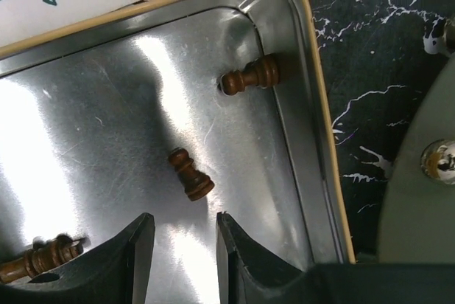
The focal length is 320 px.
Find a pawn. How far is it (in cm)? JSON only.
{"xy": [197, 184], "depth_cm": 16.6}
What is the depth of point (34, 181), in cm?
16.4
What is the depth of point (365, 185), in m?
0.21
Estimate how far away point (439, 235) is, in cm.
14.9
